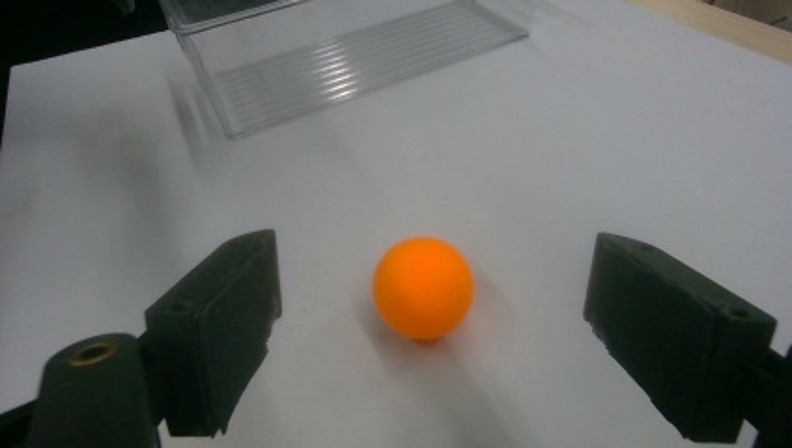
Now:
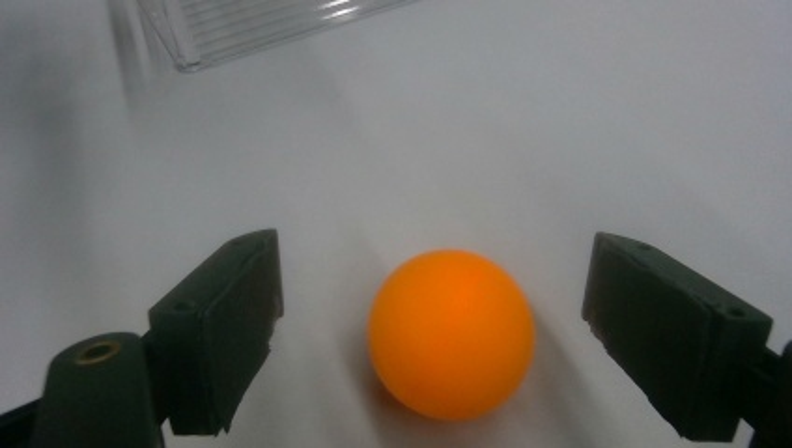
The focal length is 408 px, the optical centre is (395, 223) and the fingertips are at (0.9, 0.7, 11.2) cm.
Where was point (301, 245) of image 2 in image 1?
[318, 260]
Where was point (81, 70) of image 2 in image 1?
[157, 141]
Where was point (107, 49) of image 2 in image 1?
[175, 126]
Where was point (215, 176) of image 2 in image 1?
[258, 210]
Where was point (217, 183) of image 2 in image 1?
[259, 215]
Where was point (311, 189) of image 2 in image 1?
[325, 218]
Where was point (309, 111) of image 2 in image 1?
[325, 162]
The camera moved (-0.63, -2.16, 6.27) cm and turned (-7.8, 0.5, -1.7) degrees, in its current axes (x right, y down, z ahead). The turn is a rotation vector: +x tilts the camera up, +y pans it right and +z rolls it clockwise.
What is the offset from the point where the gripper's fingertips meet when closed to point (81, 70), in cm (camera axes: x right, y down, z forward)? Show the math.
In image 1: (157, 141)
Lens distortion: small
Without the rotation = (157, 141) rotated by (7.8, -0.5, 1.7) degrees = (146, 73)
Parallax in x = 146 - 81 = 65 px
Pixels from centre = 146 - 395 = -249 px
Depth = (focal length * move right - pixels from centre * move ahead) / parallax = (408 * (-0.63) - (-249) * 6.27) / 65 = (-257.04 - (-1561.23)) / 65 = 1304.19 / 65 = 20.1 cm
Right of the camera: about -15.7 cm
Down from the camera: about -7.6 cm
From the fingertips = (right, down, depth) - fingertips = (-15.7, -7.6, 20.1) - (0.9, 0.7, 11.2) = (-16.6, -8.3, 8.9) cm
Between the fingers? no
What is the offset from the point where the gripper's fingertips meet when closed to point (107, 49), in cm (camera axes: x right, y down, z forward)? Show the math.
In image 1: (175, 126)
Lens distortion: small
Without the rotation = (175, 126) rotated by (7.8, -0.5, 1.7) degrees = (164, 57)
Parallax in x = 164 - 107 = 57 px
Pixels from centre = 164 - 395 = -231 px
Depth = (focal length * move right - pixels from centre * move ahead) / parallax = (408 * (-0.63) - (-231) * 6.27) / 57 = (-257.04 - (-1448.37)) / 57 = 1191.33 / 57 = 20.9 cm
Right of the camera: about -14.9 cm
Down from the camera: about -9.1 cm
From the fingertips = (right, down, depth) - fingertips = (-14.9, -9.1, 20.9) - (0.9, 0.7, 11.2) = (-15.8, -9.8, 9.7) cm
Between the fingers? no
